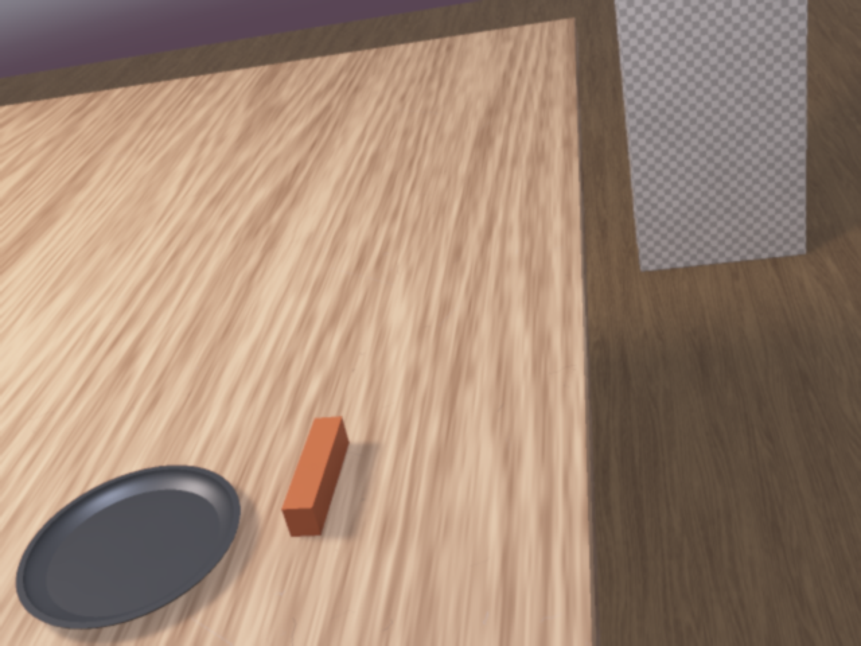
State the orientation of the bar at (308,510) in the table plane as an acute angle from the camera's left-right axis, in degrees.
About 83°

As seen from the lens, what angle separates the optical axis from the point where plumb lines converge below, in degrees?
About 59°

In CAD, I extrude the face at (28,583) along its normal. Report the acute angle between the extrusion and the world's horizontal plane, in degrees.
About 50°

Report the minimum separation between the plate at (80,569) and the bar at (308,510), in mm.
About 29 mm

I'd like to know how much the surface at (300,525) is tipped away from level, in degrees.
About 90°

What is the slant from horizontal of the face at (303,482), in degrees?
About 0°

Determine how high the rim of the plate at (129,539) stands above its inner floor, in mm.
About 8 mm

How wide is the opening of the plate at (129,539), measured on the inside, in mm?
About 125 mm

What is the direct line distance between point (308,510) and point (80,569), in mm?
About 142 mm

